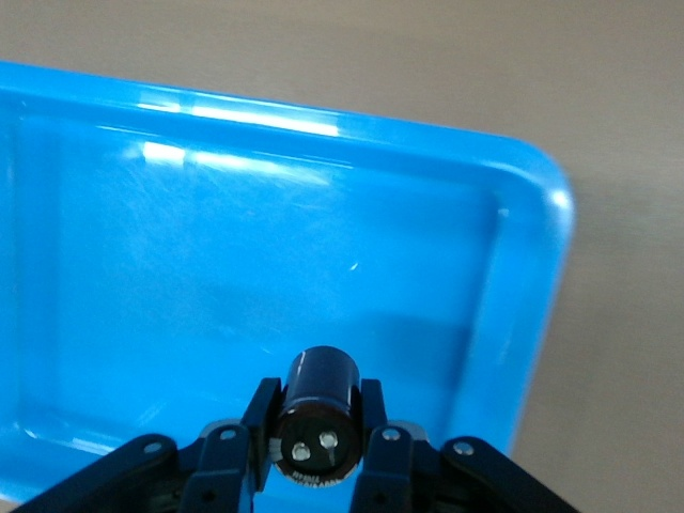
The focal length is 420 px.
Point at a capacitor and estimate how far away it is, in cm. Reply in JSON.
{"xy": [314, 448], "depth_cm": 12.8}
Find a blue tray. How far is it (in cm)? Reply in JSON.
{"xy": [193, 237], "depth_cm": 23.8}
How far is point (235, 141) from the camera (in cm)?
22.0
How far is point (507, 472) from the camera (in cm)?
10.0
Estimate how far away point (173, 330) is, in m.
0.25
